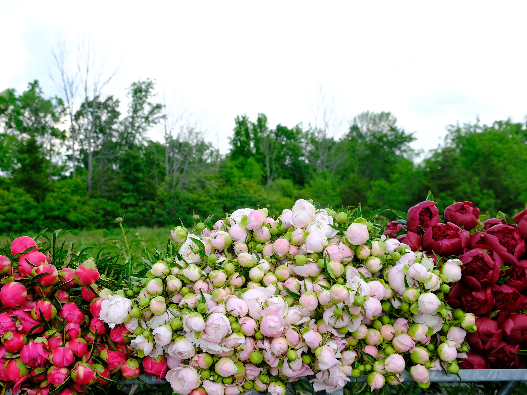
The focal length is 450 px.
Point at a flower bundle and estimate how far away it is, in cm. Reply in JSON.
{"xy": [293, 305], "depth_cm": 68.7}
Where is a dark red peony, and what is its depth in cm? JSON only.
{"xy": [445, 239], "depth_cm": 77.3}
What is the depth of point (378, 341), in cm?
70.5
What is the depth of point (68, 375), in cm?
68.1
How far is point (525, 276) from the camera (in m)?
0.741
